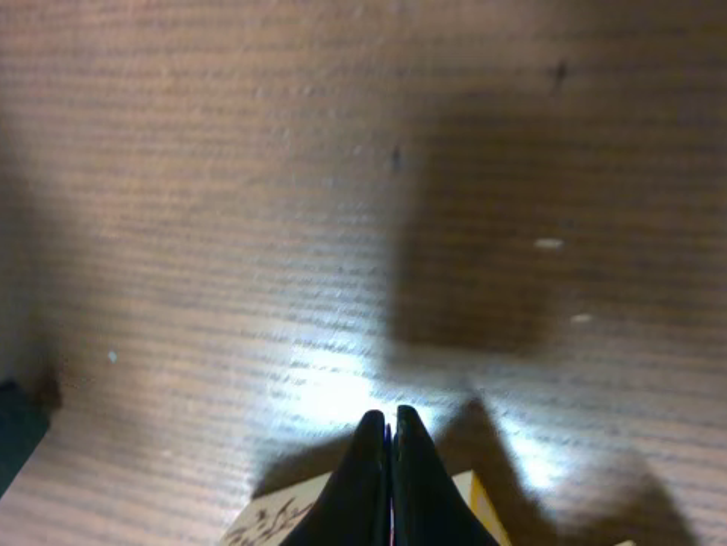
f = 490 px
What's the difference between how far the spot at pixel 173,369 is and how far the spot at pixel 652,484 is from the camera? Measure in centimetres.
Around 2.7 centimetres
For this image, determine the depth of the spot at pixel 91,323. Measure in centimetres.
Around 13.8 centimetres
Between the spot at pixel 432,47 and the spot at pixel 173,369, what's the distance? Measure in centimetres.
Around 10.3 centimetres
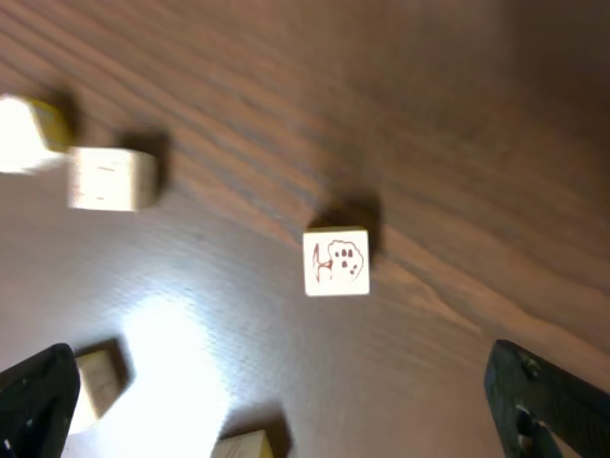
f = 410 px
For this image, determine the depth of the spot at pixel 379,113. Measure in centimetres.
Around 22.4 centimetres
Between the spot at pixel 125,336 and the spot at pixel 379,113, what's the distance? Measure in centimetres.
Around 19.1 centimetres
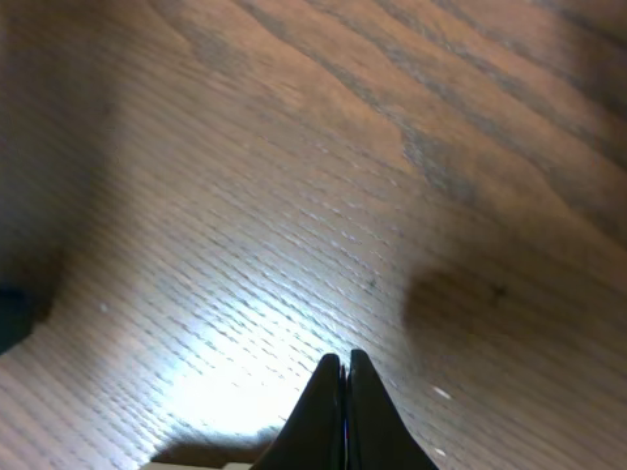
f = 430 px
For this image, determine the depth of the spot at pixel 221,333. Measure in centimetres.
Around 14.3 centimetres
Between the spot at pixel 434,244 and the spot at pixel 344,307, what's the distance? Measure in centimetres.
Around 3.4 centimetres
